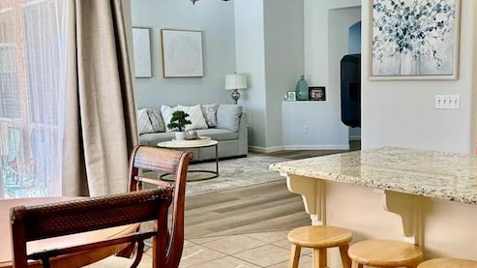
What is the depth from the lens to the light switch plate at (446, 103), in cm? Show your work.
Edges: (434, 102), (460, 102)
Real size across the line of sight: about 19.5 cm
Apparent size = 460 - 434 = 26 px
Focal length: about 560 px
Depth = focal length * real size / apparent size = 560 * 19.5 / 26 = 420.0 cm
